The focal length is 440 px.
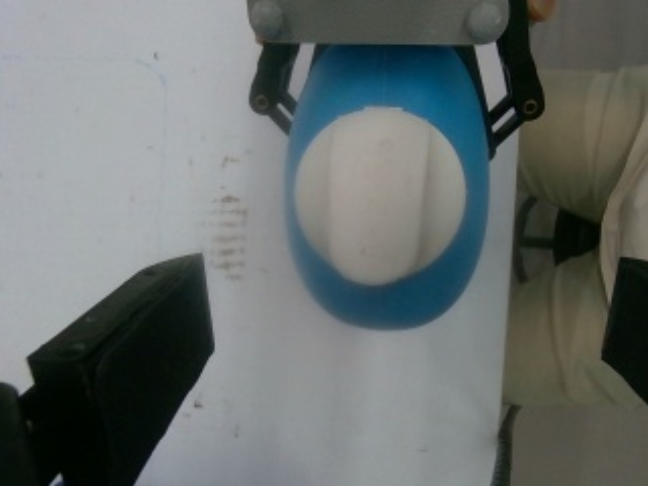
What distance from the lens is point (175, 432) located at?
1.275 ft

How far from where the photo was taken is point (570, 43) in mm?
957

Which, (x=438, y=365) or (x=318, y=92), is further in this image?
(x=438, y=365)

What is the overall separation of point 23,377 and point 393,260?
1.431 feet

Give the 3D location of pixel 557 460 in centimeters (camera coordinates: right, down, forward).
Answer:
(50.7, 47.2, 90.5)

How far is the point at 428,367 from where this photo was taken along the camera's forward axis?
1.178ft

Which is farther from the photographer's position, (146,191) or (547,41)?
(547,41)

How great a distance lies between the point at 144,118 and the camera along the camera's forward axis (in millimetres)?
391

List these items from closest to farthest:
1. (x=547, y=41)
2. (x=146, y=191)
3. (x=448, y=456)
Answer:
(x=448, y=456)
(x=146, y=191)
(x=547, y=41)

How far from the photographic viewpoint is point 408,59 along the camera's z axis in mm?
106

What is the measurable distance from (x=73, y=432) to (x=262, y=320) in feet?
1.032

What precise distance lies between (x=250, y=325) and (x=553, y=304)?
1.115 ft

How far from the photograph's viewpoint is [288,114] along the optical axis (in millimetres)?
179

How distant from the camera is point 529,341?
1.589ft

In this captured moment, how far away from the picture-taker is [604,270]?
0.446 meters

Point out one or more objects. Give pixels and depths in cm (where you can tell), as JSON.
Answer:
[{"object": "cap", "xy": [379, 197], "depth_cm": 9.2}, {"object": "bottle", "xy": [389, 294]}]

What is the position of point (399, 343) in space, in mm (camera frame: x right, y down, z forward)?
(64, 83, 361)

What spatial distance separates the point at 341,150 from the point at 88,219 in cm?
36.9
